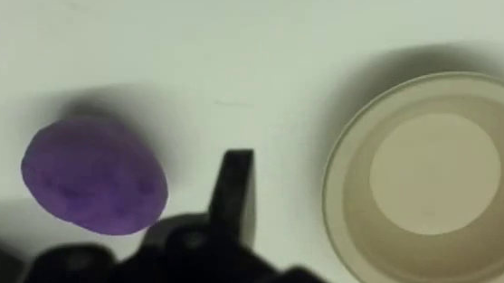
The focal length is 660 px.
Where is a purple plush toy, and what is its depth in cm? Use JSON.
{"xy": [95, 176], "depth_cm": 36.8}
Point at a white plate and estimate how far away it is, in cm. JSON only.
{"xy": [433, 172], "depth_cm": 44.7}
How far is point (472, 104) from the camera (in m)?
0.420
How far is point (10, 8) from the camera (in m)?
0.403
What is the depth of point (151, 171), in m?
0.392
